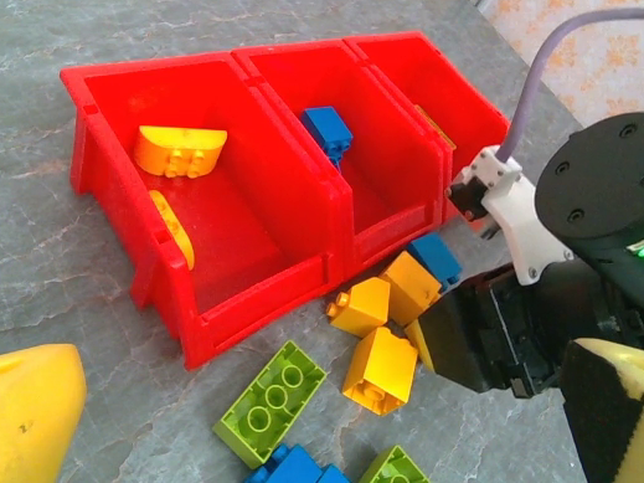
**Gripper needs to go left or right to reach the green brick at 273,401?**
Left, judging by the image.

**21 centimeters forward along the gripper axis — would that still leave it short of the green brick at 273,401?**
no

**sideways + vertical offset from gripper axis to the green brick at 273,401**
The gripper should go 2.6 centimeters left and 16.2 centimeters down.

